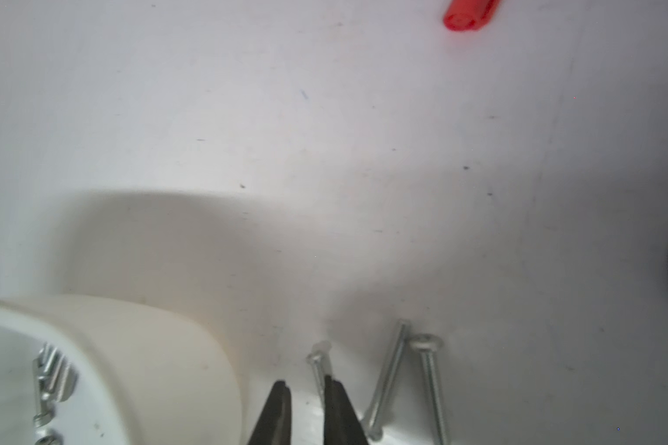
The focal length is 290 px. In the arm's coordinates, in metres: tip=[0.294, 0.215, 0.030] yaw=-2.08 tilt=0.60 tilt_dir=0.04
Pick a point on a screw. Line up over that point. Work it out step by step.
Screw: at (425, 343)
Going straight down, the gripper lands at: (322, 366)
Offset right in the picture ≈ 0.038 m
Offset up in the picture ≈ 0.014 m
Picture right, in the arm's axes = (cos(yaw), sin(yaw)) = (cos(-2.08), sin(-2.08)) = (-0.487, -0.873)
Picture up, in the arm's axes = (-sin(yaw), cos(yaw)) = (0.873, -0.487)
Move = offset right * picture right + offset up * picture up = 0.038 * (-0.487, -0.873) + 0.014 * (0.873, -0.487) = (-0.006, -0.040) m
Goal = tip + move = (0.294, 0.215) + (-0.006, -0.040) = (0.288, 0.175) m
Distance to move = sqrt((-0.006)^2 + (-0.040)^2) = 0.040 m
Lined up to begin with (within 0.02 m)? 0.040 >= 0.02, so no
